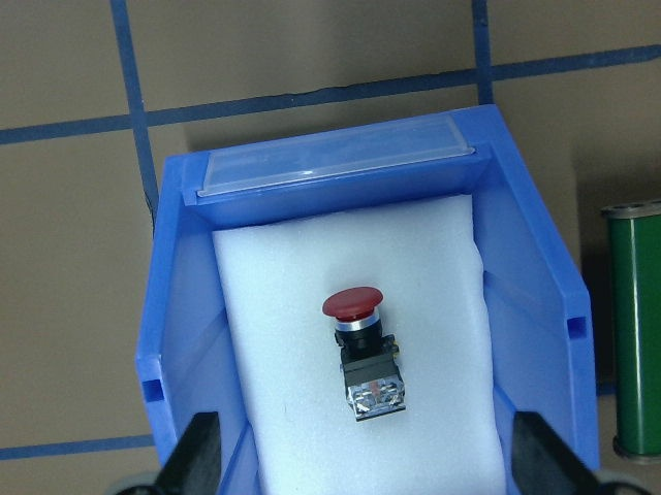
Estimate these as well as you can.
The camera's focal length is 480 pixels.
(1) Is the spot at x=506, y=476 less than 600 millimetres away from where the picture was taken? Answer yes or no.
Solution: Yes.
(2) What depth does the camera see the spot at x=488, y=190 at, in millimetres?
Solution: 276 millimetres.
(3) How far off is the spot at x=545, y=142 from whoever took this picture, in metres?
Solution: 0.330 metres.
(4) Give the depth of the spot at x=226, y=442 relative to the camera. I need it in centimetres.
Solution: 28.4 centimetres.
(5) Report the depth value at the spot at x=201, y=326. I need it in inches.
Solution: 10.7 inches.
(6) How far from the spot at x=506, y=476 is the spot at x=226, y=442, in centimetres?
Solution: 19.6 centimetres.
